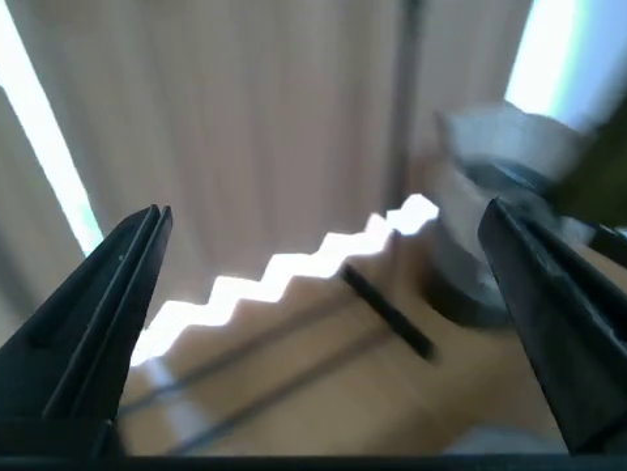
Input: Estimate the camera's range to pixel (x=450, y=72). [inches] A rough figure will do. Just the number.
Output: 47
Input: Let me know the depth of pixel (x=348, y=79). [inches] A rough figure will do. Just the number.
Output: 40
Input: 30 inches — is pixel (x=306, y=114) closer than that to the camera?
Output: no
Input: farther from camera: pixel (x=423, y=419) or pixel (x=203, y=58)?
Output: pixel (x=423, y=419)
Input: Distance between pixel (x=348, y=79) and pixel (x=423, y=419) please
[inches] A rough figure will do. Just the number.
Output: 31
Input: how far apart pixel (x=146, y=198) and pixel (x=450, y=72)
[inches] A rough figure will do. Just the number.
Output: 34
